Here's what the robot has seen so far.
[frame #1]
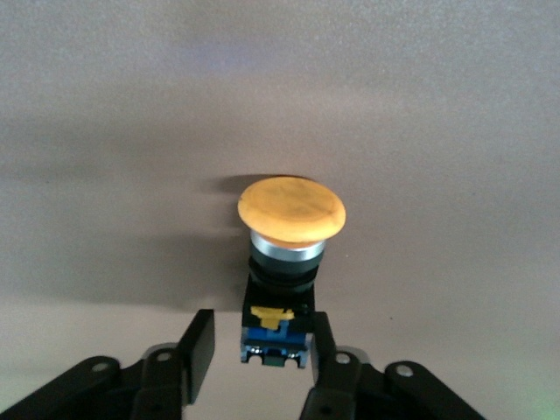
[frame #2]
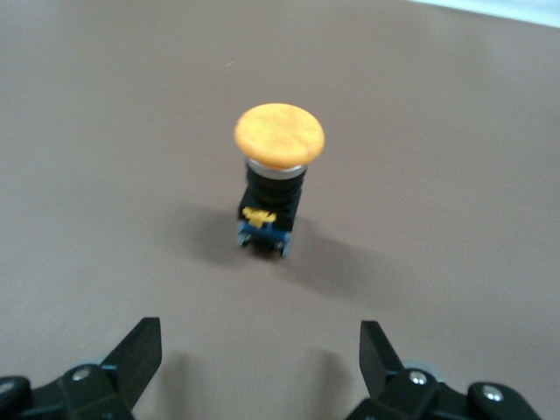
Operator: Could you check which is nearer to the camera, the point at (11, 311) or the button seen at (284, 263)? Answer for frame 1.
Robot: The button seen at (284, 263).
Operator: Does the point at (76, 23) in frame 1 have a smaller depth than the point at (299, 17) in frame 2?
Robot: Yes.
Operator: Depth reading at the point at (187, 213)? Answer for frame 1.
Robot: 140 mm.
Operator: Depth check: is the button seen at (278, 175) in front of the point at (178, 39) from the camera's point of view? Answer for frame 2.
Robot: Yes.
